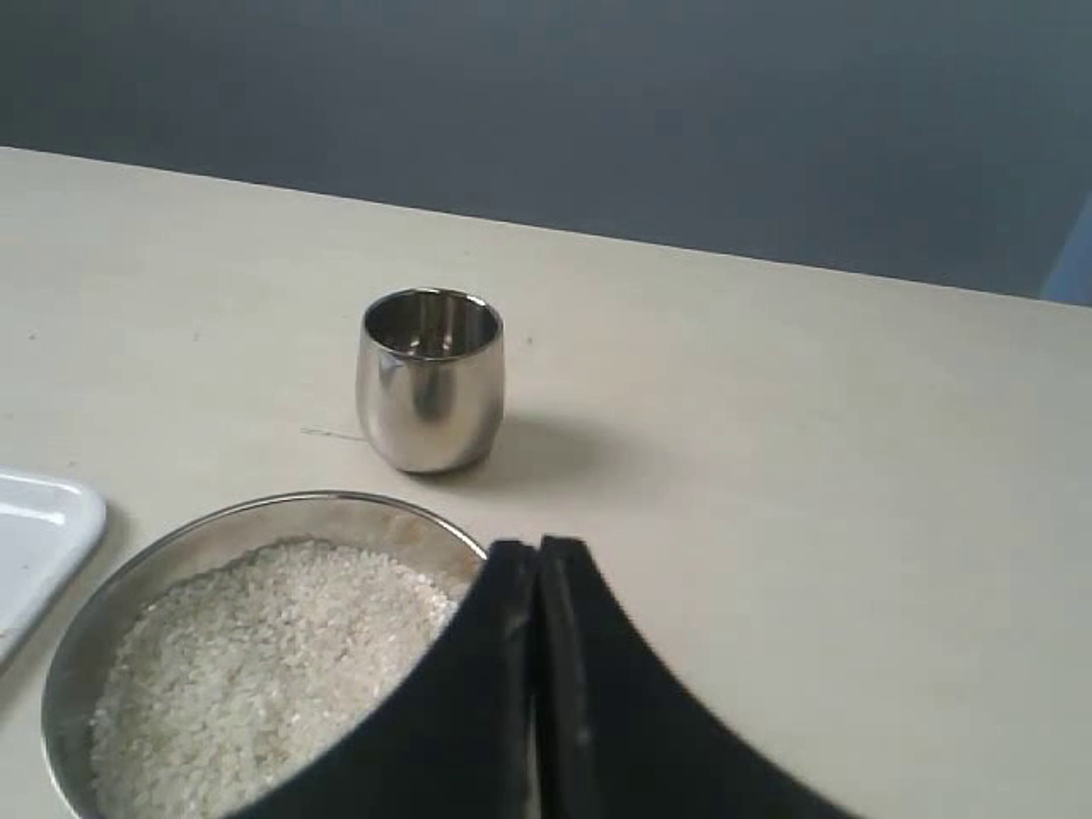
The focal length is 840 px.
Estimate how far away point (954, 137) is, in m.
0.783
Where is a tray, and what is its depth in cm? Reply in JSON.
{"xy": [34, 521], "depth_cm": 37.1}
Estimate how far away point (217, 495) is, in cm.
39.8
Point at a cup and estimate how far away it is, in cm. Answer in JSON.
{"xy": [430, 381], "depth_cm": 37.8}
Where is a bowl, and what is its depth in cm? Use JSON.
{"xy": [207, 534], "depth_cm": 29.6}
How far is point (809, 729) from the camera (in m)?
0.324
